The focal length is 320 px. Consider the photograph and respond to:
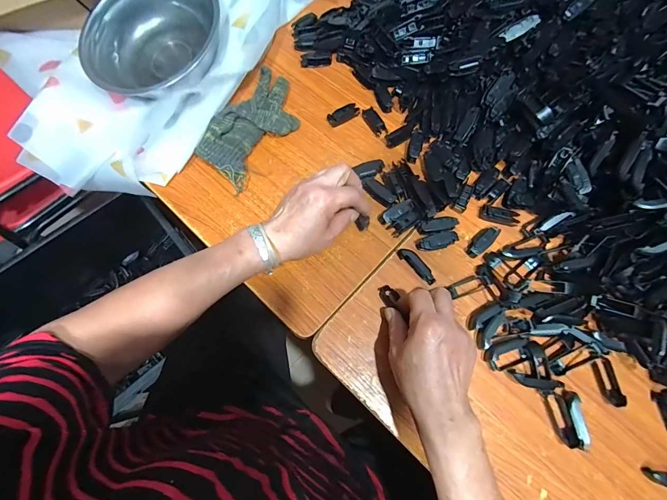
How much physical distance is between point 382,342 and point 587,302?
23.9 centimetres

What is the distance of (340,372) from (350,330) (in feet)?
0.155

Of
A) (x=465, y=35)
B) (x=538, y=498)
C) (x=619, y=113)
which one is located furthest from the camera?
(x=465, y=35)

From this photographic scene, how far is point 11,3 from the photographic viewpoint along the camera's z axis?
1.493 feet

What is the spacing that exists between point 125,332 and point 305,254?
0.619 feet

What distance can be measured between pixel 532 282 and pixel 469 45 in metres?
0.322

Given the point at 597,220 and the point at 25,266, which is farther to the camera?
the point at 25,266

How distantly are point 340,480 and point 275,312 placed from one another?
0.662 ft

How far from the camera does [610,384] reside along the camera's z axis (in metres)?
0.364

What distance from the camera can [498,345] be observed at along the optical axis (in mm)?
375

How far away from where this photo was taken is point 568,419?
0.350m

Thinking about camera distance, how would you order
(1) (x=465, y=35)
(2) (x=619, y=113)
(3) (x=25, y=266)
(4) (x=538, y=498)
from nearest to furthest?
(4) (x=538, y=498)
(2) (x=619, y=113)
(1) (x=465, y=35)
(3) (x=25, y=266)

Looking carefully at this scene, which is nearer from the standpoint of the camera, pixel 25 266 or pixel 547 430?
pixel 547 430

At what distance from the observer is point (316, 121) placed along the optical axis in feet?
1.577

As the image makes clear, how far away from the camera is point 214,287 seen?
33.3 centimetres

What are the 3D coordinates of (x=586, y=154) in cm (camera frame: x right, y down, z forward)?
(31.4, -11.9, 41.3)

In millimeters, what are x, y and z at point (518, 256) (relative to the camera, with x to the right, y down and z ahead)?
(231, 8, 411)

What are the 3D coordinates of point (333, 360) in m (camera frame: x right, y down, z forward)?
(0.000, 0.125, 0.365)

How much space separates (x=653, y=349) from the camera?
352mm

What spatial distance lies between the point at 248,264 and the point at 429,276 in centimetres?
21.4

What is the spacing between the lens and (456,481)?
0.268 meters

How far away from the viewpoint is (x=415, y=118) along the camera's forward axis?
472 mm
